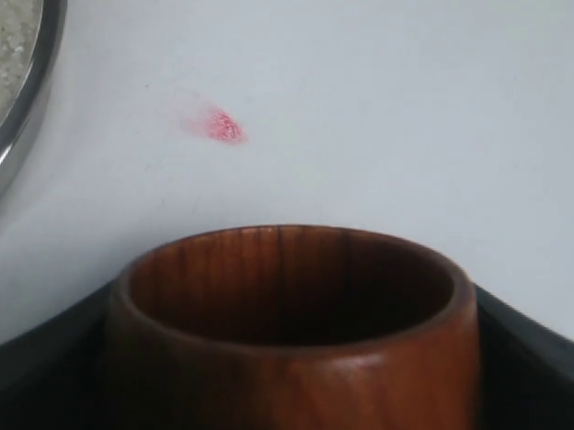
Where in the image can you see the wooden cup? (294, 382)
From the viewpoint of this shot, is pixel (528, 191) under 300 mm away? True or false? true
